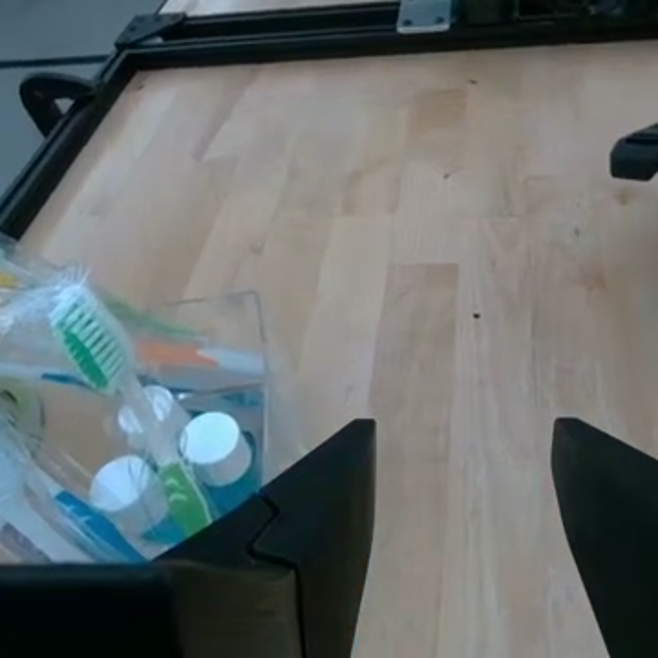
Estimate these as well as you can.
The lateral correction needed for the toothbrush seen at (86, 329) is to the left.
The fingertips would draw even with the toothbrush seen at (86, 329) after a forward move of 5.4 centimetres.
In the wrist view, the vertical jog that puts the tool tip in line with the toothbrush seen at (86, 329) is 0.2 centimetres up.
